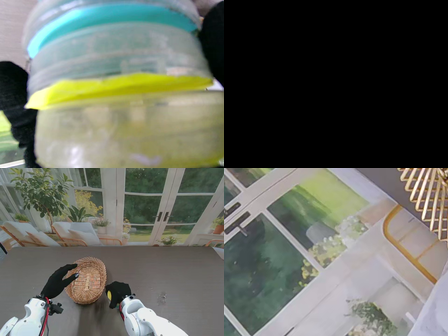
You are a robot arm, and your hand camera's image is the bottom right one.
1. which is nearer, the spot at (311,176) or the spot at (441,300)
The spot at (441,300).
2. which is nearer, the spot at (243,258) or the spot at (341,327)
The spot at (341,327).
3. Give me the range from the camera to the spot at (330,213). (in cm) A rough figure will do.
68 centimeters.
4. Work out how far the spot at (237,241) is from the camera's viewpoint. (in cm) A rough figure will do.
70 centimeters.
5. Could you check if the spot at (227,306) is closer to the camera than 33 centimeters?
No.
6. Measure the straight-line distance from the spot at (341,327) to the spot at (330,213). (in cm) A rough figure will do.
25 centimeters.
